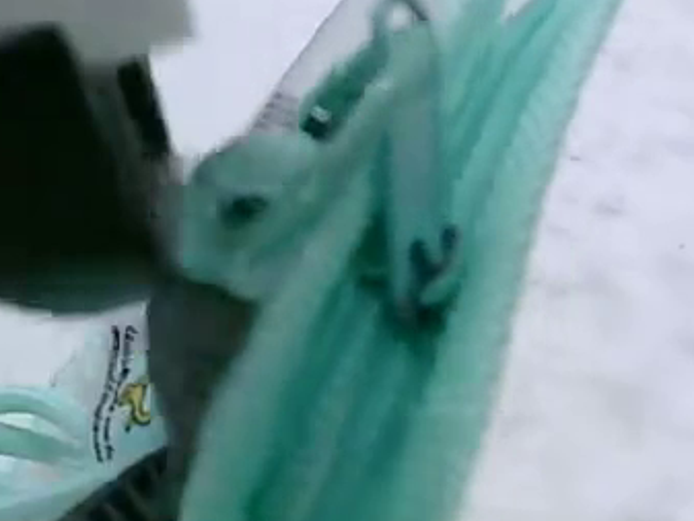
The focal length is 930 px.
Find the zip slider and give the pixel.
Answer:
[241, 213]

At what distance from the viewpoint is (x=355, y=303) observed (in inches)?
4.03

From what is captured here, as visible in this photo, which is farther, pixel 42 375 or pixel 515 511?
pixel 42 375

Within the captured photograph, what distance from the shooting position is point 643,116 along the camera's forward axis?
0.282 metres

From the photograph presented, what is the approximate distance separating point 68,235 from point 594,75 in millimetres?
247

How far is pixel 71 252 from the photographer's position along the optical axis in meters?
0.085

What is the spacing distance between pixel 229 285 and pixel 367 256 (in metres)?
0.016

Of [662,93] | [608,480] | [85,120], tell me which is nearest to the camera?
[85,120]

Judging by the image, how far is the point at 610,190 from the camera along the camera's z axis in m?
0.268

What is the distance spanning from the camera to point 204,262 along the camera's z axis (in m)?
0.104

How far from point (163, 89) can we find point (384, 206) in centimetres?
31.7

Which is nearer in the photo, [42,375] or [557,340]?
[557,340]

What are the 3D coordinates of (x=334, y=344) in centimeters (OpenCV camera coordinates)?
(-0.1, 0.9, 10.2)

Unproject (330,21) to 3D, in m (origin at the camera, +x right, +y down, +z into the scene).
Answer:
(-0.007, -0.096, 0.383)

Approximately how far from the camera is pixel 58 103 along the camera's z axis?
74mm

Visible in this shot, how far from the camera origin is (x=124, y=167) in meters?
0.081

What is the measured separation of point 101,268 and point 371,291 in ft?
0.098

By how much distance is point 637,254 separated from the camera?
25.0 centimetres
